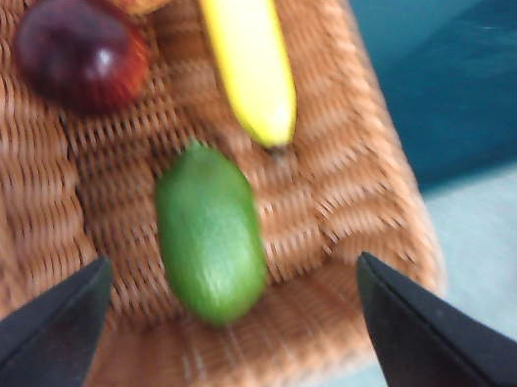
If you ran np.fliplr on the photo, which side would the dark red-purple fruit near (84,49) appear on, left or right? Return JSON. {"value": "right"}
Measuring how far the dark red-purple fruit near (84,49) is from the avocado near (210,236), with the tape's end hooked on the dark red-purple fruit near (84,49), which way does the tape run across the photo: right or left? Return JSON. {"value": "right"}
